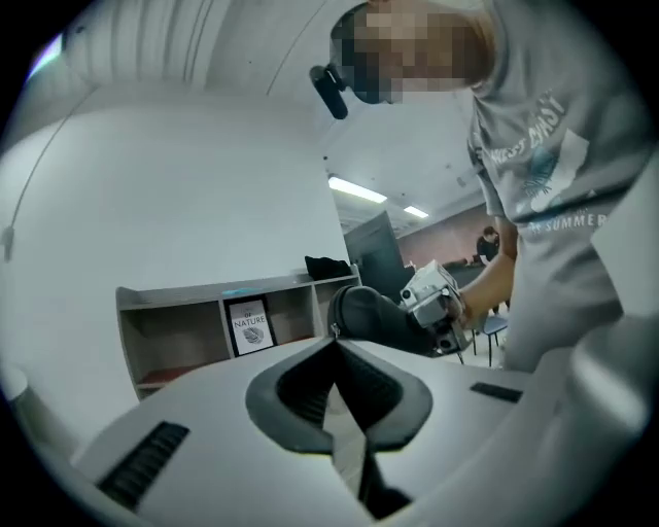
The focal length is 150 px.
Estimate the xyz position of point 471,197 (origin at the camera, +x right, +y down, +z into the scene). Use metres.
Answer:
(3.804, -1.780, 3.214)

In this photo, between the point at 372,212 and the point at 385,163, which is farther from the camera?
the point at 372,212

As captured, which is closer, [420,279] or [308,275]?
[420,279]

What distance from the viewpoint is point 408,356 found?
0.075 meters

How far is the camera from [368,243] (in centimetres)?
122.8

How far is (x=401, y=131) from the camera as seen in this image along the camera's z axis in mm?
1521

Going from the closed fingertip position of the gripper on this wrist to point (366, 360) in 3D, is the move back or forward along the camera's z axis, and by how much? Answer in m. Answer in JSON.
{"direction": "back", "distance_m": 0.033}

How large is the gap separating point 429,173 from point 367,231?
2.421 m

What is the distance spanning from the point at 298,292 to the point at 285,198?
18.54 inches

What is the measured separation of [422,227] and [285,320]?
17.108 ft

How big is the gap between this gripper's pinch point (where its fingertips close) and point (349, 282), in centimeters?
66.6

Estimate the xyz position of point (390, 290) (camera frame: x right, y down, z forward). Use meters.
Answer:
(0.431, 0.212, 1.088)

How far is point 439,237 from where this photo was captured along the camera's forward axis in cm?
416.8

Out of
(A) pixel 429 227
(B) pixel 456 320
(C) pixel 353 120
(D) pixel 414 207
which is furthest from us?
(A) pixel 429 227

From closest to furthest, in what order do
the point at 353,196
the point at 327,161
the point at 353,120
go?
1. the point at 353,120
2. the point at 327,161
3. the point at 353,196

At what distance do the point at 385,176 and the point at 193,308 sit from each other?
3.007 meters

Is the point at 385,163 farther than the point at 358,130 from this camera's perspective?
Yes

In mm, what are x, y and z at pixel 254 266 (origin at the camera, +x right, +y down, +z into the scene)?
(-306, 16, 578)

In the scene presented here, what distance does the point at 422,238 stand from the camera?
179.40 inches

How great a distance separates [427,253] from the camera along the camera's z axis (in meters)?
4.458

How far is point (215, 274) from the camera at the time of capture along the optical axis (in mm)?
482

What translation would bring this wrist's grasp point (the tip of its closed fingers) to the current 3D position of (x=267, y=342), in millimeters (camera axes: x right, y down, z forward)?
(-242, 237, 389)

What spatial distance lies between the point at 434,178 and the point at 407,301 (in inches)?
137.08

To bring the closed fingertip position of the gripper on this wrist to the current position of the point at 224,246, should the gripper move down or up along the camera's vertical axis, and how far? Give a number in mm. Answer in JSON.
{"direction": "up", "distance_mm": 112}

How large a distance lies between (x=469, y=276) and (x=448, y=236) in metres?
2.517

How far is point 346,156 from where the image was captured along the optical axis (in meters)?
1.935

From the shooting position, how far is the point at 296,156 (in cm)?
83.4
